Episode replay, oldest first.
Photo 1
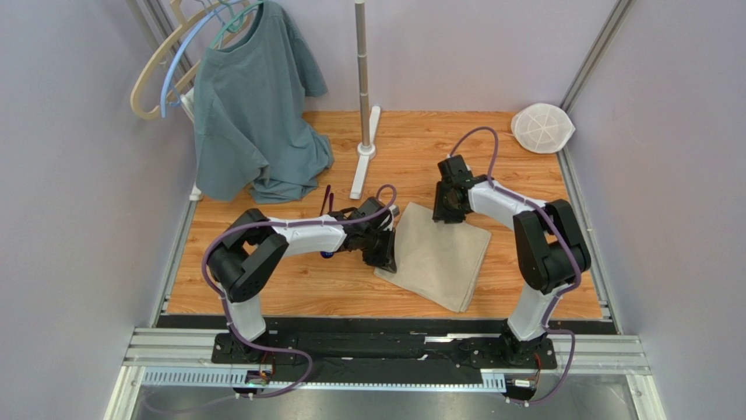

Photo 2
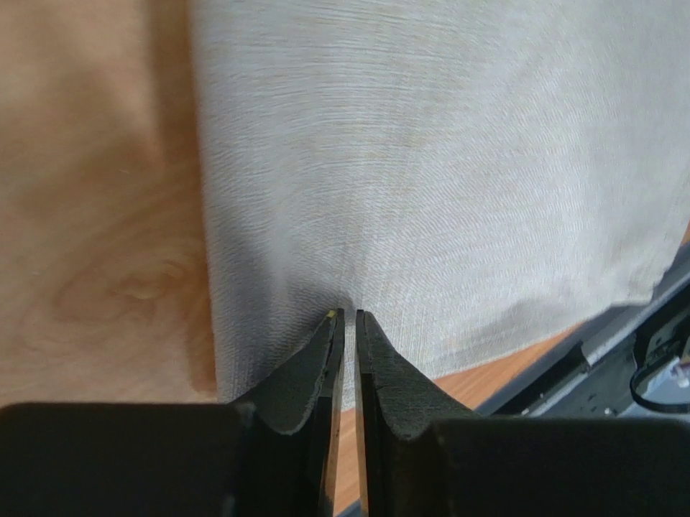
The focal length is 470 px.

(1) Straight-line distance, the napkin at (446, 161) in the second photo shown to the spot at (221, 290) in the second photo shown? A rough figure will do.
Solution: ~3 inches.
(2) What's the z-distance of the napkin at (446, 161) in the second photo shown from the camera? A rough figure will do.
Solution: ~6 inches.
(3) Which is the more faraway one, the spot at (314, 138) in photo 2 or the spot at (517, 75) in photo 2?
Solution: The spot at (517, 75) in photo 2.
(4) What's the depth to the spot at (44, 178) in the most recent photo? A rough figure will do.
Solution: ~4 inches.
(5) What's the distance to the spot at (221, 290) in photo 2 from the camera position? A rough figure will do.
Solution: ~5 inches.
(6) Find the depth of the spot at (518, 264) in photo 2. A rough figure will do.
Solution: ~7 inches.
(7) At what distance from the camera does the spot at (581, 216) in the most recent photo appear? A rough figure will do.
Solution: ~8 inches.
